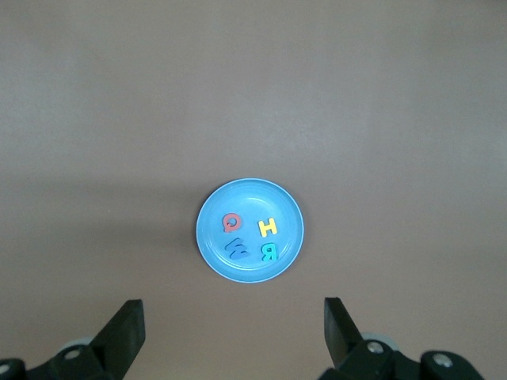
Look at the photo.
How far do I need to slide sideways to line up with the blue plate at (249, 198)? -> 0.4 centimeters to the right
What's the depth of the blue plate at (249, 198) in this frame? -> Approx. 56.9 centimeters
